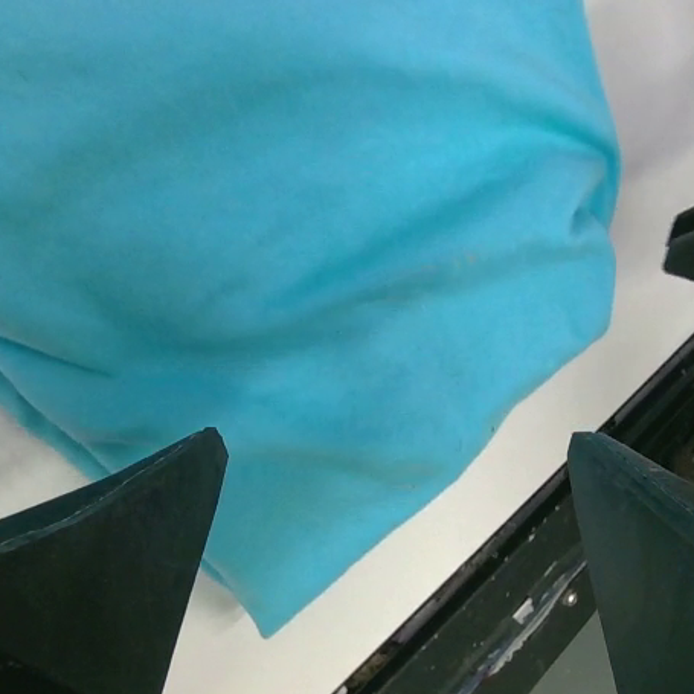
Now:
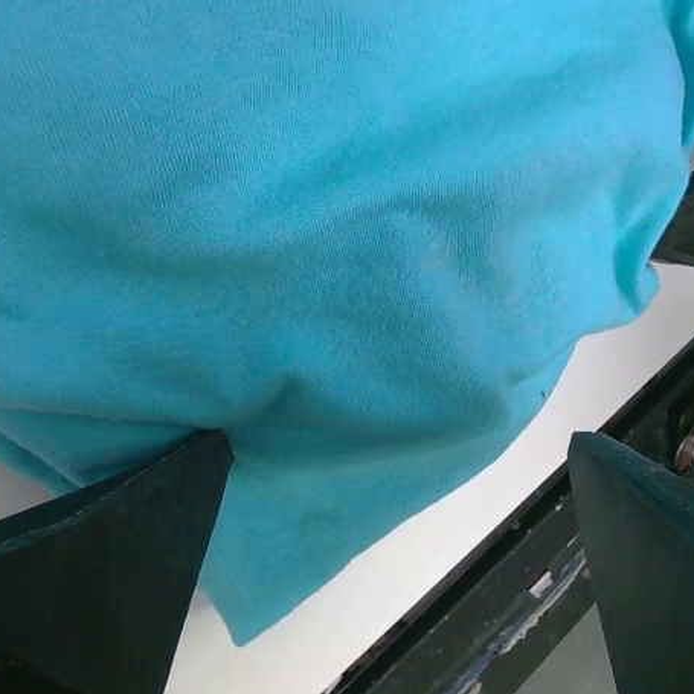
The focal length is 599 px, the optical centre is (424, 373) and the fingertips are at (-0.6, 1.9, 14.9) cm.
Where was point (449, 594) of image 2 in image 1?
[436, 616]
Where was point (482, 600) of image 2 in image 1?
[468, 621]
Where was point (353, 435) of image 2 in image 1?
[340, 459]
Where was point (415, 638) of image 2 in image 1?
[409, 654]
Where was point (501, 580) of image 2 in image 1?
[484, 603]
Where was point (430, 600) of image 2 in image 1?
[420, 622]
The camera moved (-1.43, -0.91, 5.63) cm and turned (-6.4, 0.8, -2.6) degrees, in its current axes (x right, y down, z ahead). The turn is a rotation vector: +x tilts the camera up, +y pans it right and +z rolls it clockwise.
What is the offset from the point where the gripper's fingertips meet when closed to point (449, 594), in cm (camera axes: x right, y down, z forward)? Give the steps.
Same point in image 1: (436, 616)
Lens distortion: small
Corrected for the turn = (436, 616) rotated by (6.4, -0.8, 2.6) degrees = (418, 541)
Shift in y = 541 - 594 = -53 px
Pixels from centre = 541 - 373 = 168 px
Depth = (focal length * move down - pixels from centre * move ahead) / shift = (599 * (-0.91) - 168 * 5.63) / (-53) = (-545.09 - 945.84) / (-53) = -1490.93 / (-53) = 28.1 cm
Right of the camera = (x - centre x) * depth / focal length = (449 - 424) * 28.1 / 599 = 1.2 cm
Down from the camera = (y - centre y) * depth / focal length = (594 - 373) * 28.1 / 599 = 10.4 cm
Offset = (right, down, depth) - fingertips = (1.2, 10.4, 28.1) - (-0.6, 1.9, 14.9) = (1.8, 8.5, 13.2) cm
Between the fingers? no
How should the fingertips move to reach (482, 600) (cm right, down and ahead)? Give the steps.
Same point in image 1: (468, 621)
Lens distortion: small
Corrected for the turn = (468, 621) rotated by (6.4, -0.8, 2.6) degrees = (449, 547)
Shift in y = 547 - 600 = -53 px
Pixels from centre = 547 - 373 = 174 px
Depth = (focal length * move down - pixels from centre * move ahead) / shift = (599 * (-0.91) - 174 * 5.63) / (-53) = (-545.09 - 979.62) / (-53) = -1524.71 / (-53) = 28.8 cm
Right of the camera = (x - centre x) * depth / focal length = (482 - 424) * 28.8 / 599 = 2.8 cm
Down from the camera = (y - centre y) * depth / focal length = (600 - 373) * 28.8 / 599 = 10.9 cm
Offset = (right, down, depth) - fingertips = (2.8, 10.9, 28.8) - (-0.6, 1.9, 14.9) = (3.4, 9.0, 13.9) cm
Between the fingers? no
